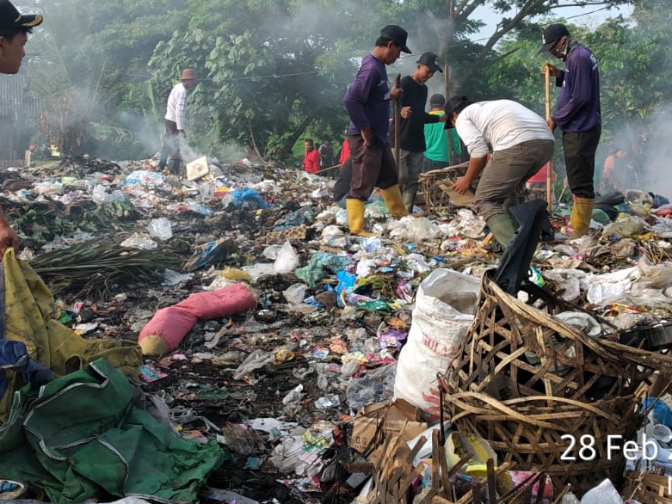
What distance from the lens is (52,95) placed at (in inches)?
970

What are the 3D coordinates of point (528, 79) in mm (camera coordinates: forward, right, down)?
(16570, 4466, -4004)

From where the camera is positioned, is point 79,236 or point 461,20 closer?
point 79,236

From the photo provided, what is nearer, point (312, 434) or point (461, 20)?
point (312, 434)

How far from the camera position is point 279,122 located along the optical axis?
1864 centimetres

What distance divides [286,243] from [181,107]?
5.57m

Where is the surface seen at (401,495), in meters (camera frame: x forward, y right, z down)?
(2.14, 0.19, 0.71)

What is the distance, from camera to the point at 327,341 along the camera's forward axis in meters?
4.31

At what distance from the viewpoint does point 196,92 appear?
691 inches

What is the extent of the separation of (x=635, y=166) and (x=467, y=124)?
852 cm

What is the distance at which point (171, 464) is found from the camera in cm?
261

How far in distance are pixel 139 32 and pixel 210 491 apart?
21903 mm

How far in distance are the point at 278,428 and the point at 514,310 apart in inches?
53.7

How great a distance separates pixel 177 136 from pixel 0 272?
28.0 feet

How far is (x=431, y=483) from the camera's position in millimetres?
2112

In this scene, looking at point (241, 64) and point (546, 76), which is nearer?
point (546, 76)

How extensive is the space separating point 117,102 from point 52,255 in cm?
1872

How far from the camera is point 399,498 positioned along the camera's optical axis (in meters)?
2.14

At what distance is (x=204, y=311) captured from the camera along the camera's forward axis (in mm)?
4557

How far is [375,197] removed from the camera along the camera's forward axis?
7.61m

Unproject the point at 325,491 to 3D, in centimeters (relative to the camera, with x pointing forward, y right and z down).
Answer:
(270, -4, 89)

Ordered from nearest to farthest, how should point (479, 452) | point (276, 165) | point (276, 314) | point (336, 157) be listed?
point (479, 452) < point (276, 314) < point (276, 165) < point (336, 157)

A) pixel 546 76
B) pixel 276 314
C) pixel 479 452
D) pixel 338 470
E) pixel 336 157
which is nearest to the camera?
pixel 479 452
